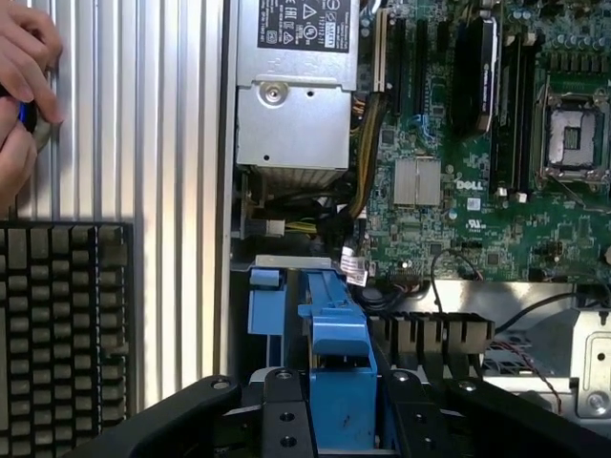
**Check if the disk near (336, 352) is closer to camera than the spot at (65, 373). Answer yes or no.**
yes

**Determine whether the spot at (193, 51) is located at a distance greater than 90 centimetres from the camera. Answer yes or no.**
no

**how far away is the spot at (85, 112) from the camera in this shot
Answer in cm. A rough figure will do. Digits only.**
37

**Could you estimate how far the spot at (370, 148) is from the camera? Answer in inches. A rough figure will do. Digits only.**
11

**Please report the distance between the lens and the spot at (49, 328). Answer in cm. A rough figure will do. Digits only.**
34

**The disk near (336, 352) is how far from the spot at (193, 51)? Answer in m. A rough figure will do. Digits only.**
0.35

